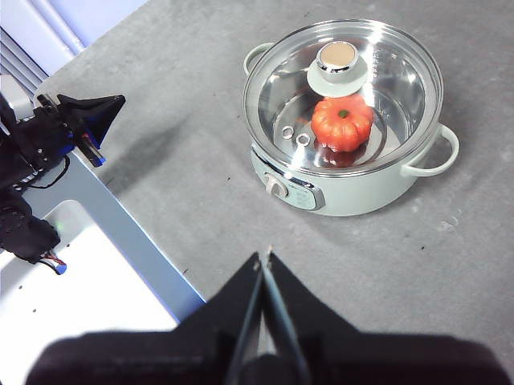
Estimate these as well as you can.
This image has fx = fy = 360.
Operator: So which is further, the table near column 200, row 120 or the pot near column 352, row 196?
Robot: table
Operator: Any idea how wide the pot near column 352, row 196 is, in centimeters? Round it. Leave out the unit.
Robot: 23
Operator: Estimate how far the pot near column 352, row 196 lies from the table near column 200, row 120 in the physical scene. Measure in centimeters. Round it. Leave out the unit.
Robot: 33
